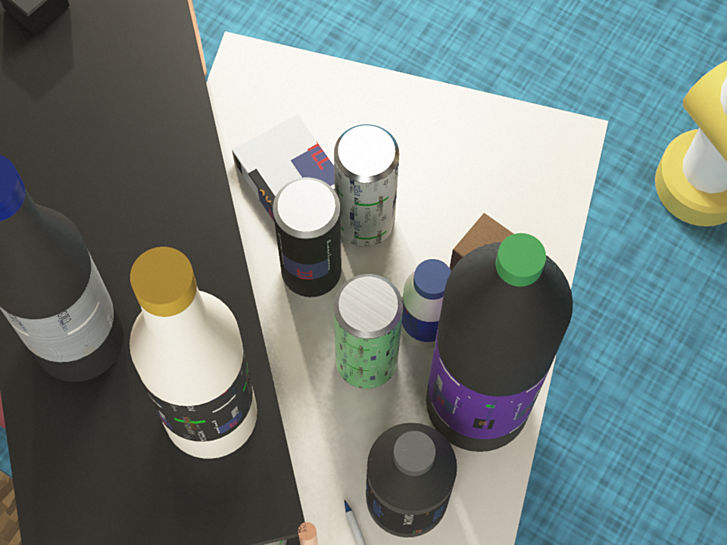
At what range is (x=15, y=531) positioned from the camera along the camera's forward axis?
72.49 inches

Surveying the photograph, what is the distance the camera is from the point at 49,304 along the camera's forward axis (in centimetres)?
72.3

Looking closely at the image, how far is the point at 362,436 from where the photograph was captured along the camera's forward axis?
1085 millimetres

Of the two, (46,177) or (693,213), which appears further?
(693,213)

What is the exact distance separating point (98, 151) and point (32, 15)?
11.2 centimetres

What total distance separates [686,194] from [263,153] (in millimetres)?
375

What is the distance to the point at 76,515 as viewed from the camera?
0.81m

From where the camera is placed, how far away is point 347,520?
1.05 meters

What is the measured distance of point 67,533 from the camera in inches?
31.69

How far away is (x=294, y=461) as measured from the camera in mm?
1076

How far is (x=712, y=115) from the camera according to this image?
1.04 metres

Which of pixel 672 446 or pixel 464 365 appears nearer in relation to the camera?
pixel 464 365

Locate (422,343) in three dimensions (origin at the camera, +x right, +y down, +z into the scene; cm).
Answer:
(5.1, 6.0, 110.5)

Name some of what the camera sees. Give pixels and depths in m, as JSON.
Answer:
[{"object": "can", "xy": [308, 236], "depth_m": 1.011}]

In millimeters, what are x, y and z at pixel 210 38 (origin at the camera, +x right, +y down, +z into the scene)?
(-146, -223, 1234)

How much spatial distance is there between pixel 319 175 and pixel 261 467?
389 mm

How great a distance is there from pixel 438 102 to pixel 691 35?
0.26m

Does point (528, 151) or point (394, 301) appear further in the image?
point (528, 151)
